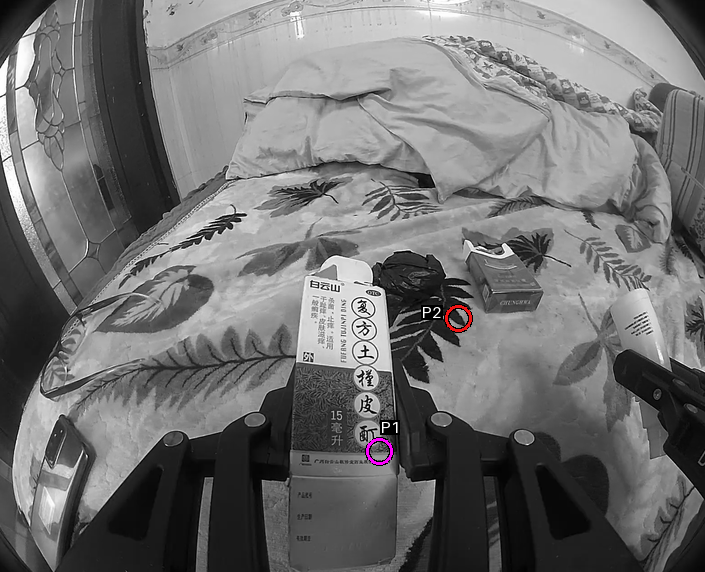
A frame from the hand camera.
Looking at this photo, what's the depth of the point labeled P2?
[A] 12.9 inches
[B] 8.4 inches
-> B
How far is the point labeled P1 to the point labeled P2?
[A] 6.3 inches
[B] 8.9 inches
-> A
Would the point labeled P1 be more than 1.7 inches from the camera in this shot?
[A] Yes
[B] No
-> A
